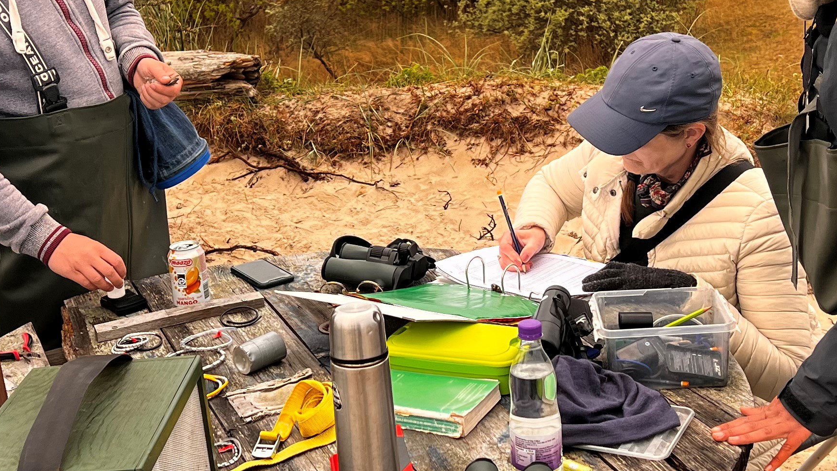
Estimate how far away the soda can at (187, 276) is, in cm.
294.7
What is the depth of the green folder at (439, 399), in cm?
223.8
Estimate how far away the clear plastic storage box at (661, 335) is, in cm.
238.5
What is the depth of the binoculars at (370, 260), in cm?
273.2
